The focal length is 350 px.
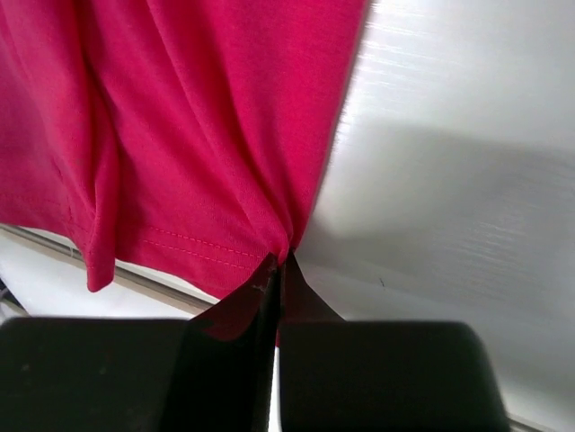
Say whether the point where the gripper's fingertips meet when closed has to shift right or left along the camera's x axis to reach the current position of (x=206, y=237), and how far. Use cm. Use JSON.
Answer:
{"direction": "left", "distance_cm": 3.3}

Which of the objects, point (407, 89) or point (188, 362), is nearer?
point (188, 362)

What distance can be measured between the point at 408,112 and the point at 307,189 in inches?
1.64

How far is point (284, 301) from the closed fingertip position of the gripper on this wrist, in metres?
0.060

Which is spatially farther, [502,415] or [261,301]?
[261,301]

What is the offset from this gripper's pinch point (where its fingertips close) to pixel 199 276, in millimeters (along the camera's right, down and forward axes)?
(-38, 10, 10)

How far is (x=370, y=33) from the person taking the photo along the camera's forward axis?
90mm

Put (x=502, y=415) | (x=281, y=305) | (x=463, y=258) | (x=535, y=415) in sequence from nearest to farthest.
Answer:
(x=502, y=415)
(x=281, y=305)
(x=463, y=258)
(x=535, y=415)

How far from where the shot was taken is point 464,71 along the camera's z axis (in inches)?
3.41

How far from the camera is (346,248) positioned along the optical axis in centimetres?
13.2

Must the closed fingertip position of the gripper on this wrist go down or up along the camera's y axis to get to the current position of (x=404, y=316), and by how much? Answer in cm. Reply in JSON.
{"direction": "down", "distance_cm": 2.3}

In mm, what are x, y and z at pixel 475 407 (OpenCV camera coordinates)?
(14, 15, 27)

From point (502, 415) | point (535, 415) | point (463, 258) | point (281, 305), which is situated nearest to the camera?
point (502, 415)

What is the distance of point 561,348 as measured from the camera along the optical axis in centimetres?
12.3

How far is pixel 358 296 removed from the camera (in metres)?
0.144

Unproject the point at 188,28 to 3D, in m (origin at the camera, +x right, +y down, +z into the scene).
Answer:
(-0.033, -0.056, 0.105)

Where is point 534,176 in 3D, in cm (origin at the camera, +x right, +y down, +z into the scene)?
(6.6, -1.0, 9.4)

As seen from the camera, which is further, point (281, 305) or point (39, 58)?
point (39, 58)

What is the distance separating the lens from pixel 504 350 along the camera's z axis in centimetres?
13.3

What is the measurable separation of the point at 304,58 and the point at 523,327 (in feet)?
0.392

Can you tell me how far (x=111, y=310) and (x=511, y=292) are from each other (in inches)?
9.13

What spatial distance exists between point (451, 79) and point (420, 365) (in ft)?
0.269

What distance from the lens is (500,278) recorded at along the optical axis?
11.6cm

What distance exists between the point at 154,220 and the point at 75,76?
65 mm

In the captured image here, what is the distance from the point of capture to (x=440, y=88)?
0.091 m

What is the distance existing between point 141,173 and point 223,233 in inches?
1.70

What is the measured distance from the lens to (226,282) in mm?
157
